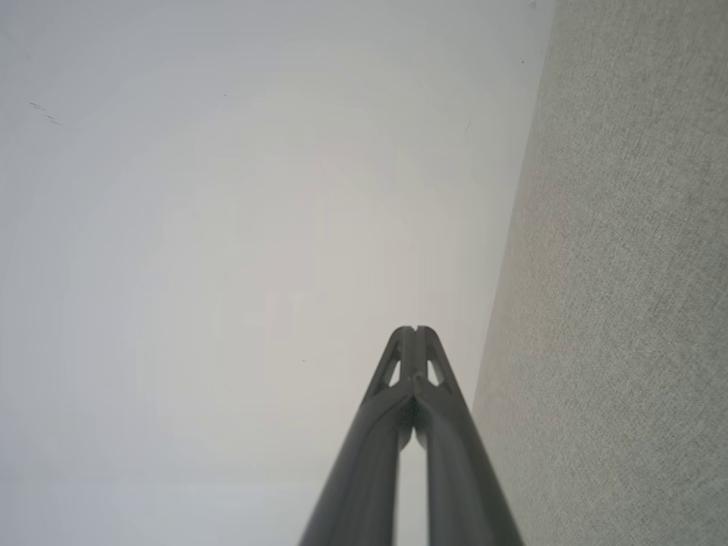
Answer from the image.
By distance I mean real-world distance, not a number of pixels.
The straight-line distance between the spot at pixel (62,263) and the spot at pixel (20,465) is 18.3 inches.
The straight-line distance between the spot at pixel (544,291) and the spot at pixel (290,445) is 25.2 inches.
The straight-line distance between the spot at pixel (456,307) and the spot at pixel (545,185) is 14.4 inches.
In camera coordinates, the spot at pixel (20,465) has a depth of 30.3 inches.
The spot at pixel (544,291) sits 10.7 inches from the camera.
In this image, the depth of the spot at pixel (545,185) is roughly 10.7 inches.
